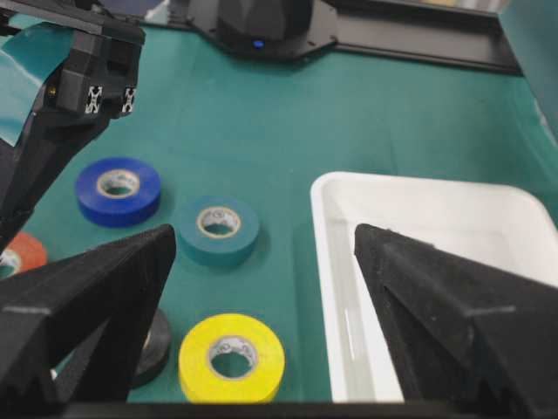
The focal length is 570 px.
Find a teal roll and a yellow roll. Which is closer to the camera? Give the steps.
Teal roll: at (220, 226), depth ≈ 50.5 cm
Yellow roll: at (223, 333), depth ≈ 41.0 cm
Comparison: 41.0 < 50.5
Answer: yellow roll
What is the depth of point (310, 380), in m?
0.41
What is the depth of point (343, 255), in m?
0.50
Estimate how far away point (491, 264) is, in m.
0.53
